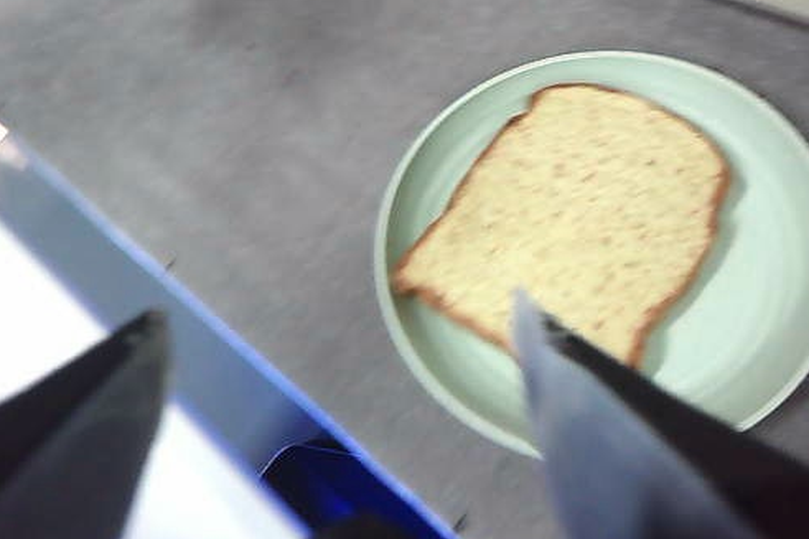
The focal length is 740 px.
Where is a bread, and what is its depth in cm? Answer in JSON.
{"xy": [589, 205], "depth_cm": 34.5}
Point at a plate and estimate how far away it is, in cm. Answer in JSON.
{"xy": [747, 333], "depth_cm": 31.8}
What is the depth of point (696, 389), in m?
0.316
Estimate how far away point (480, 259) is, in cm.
35.0
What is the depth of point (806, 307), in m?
0.313
